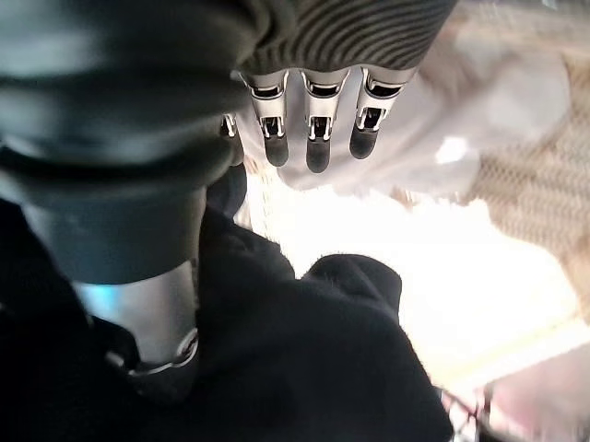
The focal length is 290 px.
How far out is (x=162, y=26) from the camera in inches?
1.62

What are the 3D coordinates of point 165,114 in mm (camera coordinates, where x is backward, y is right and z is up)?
(-48, -19, 20)

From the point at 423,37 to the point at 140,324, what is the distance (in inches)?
3.93

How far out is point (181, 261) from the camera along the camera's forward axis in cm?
6.8

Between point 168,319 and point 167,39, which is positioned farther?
point 168,319

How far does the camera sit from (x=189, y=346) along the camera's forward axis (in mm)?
76

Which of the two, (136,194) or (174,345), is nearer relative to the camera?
(136,194)

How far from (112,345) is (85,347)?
14 millimetres

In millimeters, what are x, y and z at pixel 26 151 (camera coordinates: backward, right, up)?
(-48, -42, 14)

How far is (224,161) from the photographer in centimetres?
6.1

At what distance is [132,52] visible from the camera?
1.62 inches

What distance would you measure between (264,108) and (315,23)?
2.41 inches

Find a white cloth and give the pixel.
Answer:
[461, 119]

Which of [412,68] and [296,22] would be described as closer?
[296,22]

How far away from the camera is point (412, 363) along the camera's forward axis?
0.303ft

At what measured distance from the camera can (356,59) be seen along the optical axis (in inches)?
3.10

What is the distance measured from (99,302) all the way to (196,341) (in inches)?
1.05

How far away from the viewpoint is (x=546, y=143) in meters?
0.23
